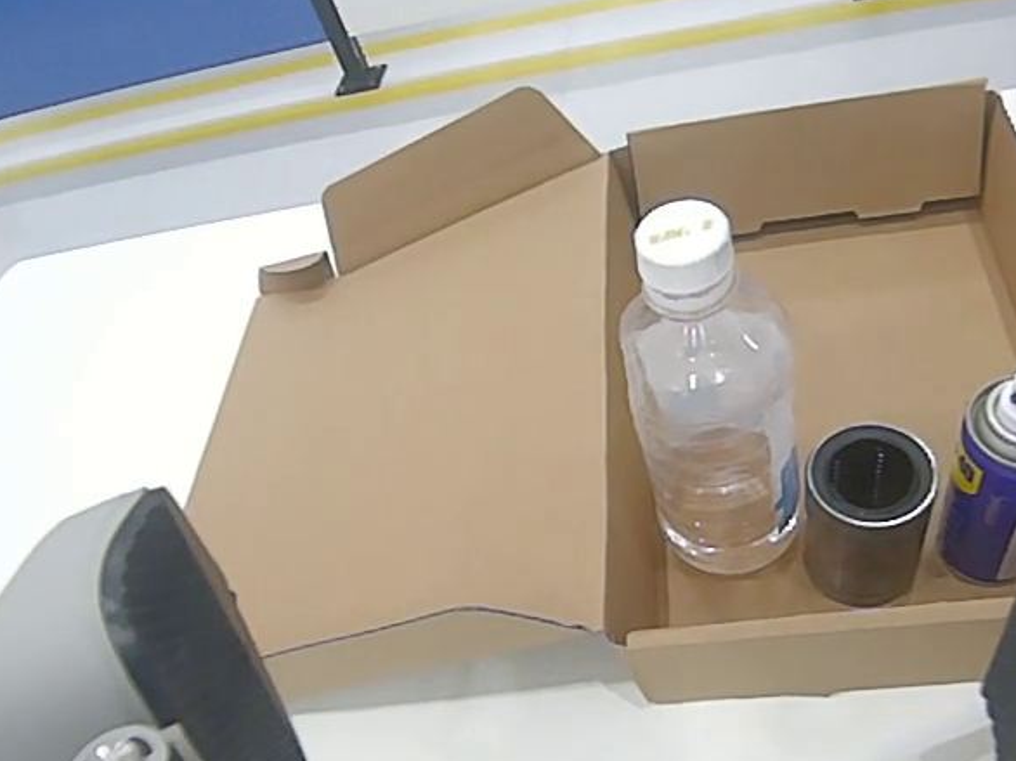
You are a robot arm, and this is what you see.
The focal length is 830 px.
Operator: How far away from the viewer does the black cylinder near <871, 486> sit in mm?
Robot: ~341 mm
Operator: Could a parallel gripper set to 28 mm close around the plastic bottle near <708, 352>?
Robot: No
